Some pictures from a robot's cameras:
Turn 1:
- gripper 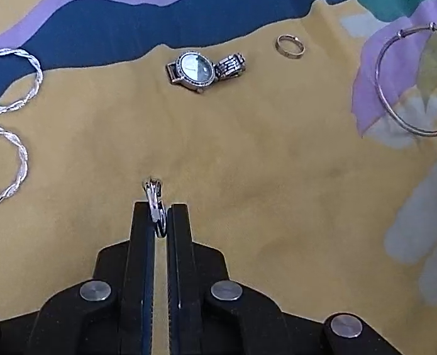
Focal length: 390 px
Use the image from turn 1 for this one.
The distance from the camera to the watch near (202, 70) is 21.1 centimetres.
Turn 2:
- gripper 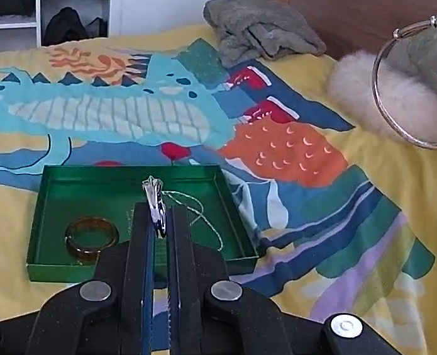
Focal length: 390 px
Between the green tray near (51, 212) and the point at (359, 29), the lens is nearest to the green tray near (51, 212).
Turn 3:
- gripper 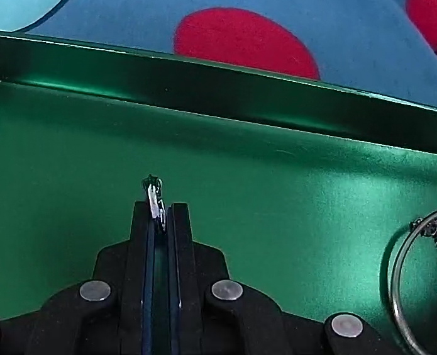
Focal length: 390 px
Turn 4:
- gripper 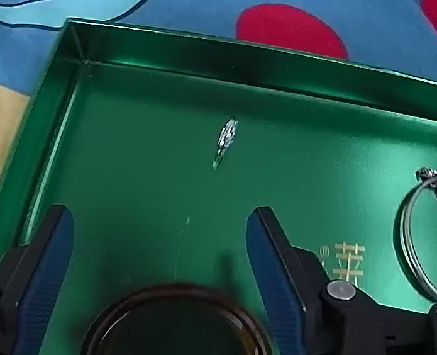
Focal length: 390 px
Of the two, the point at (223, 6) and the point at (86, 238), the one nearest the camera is the point at (86, 238).
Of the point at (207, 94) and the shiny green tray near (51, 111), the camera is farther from the point at (207, 94).
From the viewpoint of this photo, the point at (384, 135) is 19.3 centimetres away.
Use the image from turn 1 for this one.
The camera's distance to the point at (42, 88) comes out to 16.9 centimetres.
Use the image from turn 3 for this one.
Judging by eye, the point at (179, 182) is 13.9 centimetres from the camera.
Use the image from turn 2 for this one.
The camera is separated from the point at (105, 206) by 59.6 centimetres.
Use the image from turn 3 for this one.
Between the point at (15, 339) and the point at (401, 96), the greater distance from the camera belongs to the point at (401, 96).
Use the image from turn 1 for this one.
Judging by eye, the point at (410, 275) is 19.0 centimetres from the camera.
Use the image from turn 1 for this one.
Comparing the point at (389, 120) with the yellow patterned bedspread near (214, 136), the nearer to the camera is the yellow patterned bedspread near (214, 136).
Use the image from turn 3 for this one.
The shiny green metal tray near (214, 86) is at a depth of 13.3 centimetres.
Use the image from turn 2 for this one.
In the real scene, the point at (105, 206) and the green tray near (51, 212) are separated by 8.6 centimetres, point to point.
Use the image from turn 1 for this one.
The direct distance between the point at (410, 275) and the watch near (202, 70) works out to 16.4 centimetres.
